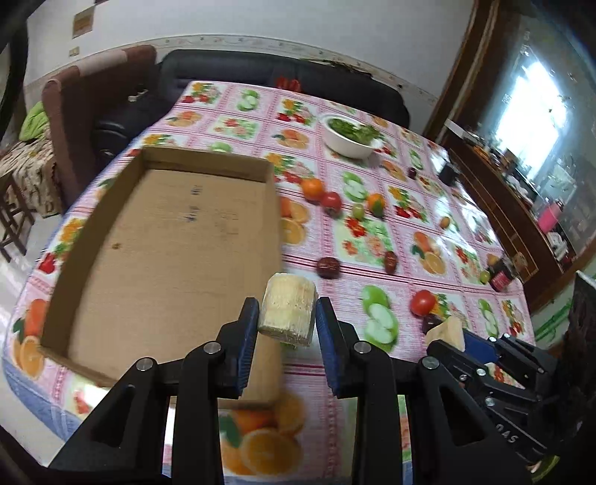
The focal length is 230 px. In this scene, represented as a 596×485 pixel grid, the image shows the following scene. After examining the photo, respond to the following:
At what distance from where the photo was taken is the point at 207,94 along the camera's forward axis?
46.3 centimetres

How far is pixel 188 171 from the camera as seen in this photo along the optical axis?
0.308 metres

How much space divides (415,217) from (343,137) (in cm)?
20.6

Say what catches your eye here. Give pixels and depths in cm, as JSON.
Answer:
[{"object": "pale yellow fruit chunk", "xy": [288, 310], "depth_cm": 11.0}, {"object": "cardboard tray", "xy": [111, 209], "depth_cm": 21.8}]

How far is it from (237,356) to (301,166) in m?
0.363

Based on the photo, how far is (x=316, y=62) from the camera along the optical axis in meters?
1.261

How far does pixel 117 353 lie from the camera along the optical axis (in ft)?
0.465

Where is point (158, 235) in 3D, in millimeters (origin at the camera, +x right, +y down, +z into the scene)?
(-143, -10, 228)

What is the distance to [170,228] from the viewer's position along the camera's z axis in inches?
9.40

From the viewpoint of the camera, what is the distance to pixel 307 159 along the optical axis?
0.410 m

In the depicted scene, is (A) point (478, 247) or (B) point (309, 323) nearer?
(B) point (309, 323)

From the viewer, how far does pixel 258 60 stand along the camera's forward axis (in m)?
1.141

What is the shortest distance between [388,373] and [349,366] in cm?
1.4

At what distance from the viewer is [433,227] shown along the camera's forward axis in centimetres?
38.1

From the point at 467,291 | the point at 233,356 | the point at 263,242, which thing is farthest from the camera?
the point at 467,291

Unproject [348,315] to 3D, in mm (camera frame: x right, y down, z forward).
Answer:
(65, 75, 229)

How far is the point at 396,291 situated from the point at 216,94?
575mm

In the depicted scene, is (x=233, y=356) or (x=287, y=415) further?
(x=287, y=415)
